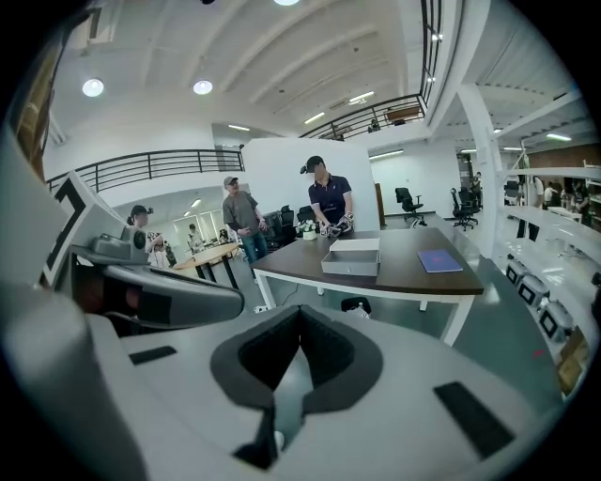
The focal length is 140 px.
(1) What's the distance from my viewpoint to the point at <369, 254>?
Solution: 62.0 cm
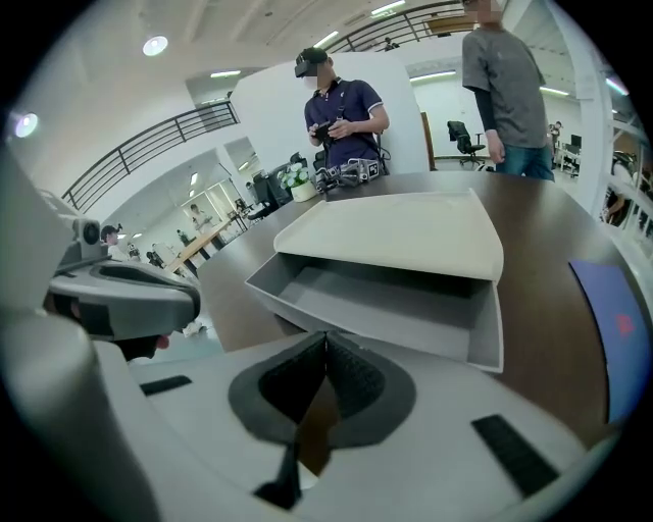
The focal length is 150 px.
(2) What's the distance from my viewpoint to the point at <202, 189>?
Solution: 349.9 cm
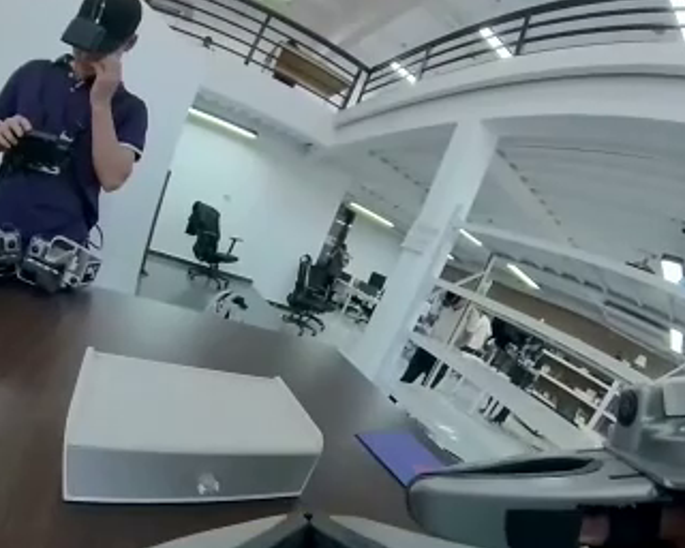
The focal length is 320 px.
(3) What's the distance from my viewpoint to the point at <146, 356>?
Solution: 46.5 cm
